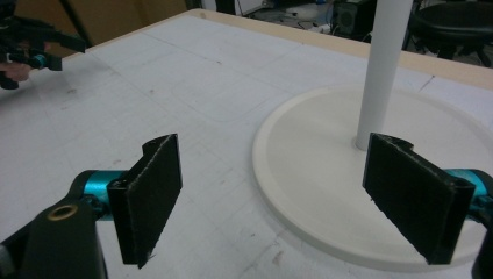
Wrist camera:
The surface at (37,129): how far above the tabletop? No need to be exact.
0 in

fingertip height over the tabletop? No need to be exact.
4 in

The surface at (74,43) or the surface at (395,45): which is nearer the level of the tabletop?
the surface at (74,43)

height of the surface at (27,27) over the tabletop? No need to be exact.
4 in

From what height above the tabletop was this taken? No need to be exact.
7 in

